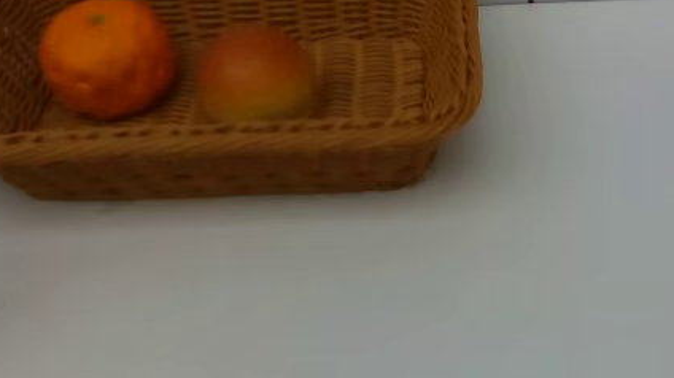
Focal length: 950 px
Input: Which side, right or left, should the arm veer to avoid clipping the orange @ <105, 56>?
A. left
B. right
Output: B. right
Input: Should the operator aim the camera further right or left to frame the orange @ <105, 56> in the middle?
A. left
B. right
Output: A. left
